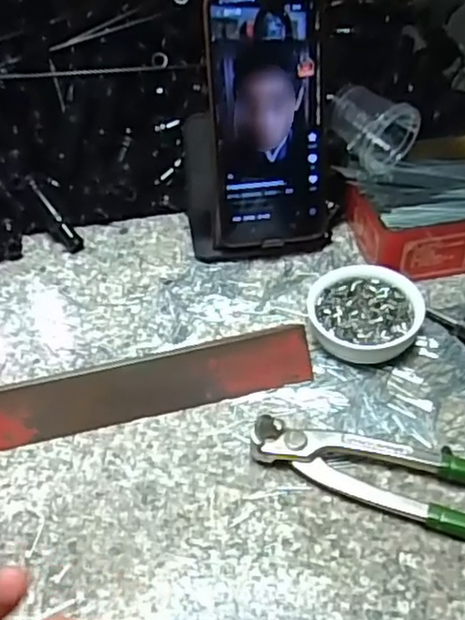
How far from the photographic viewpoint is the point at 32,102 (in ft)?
1.804

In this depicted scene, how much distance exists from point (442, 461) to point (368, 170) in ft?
0.755

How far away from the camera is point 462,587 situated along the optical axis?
13.35 inches

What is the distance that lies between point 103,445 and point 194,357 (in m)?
0.076

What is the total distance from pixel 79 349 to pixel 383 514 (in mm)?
225

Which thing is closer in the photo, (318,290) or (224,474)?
(224,474)

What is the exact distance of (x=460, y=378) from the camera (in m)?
0.432

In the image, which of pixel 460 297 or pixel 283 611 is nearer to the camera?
pixel 283 611

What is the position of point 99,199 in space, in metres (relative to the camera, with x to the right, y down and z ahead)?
(-0.107, -0.089, 0.547)

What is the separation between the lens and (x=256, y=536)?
1.185 feet

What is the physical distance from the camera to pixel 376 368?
1.441 ft

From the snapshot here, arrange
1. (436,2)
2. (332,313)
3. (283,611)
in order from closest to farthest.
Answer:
(283,611) → (332,313) → (436,2)

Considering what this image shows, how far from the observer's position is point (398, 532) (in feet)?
1.184

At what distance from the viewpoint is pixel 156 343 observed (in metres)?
0.463

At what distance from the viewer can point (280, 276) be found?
0.504 meters

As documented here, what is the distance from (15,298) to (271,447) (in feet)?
0.767

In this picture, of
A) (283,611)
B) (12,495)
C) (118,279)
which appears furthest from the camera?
(118,279)

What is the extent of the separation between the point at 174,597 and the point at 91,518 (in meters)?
0.066

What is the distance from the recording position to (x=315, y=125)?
477 millimetres

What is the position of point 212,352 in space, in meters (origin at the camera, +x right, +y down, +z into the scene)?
(-0.013, 0.026, 0.421)

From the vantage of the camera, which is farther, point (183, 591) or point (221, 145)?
point (221, 145)

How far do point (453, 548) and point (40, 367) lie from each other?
27.6 cm

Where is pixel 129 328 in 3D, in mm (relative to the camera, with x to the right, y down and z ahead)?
(-72, 13, 474)
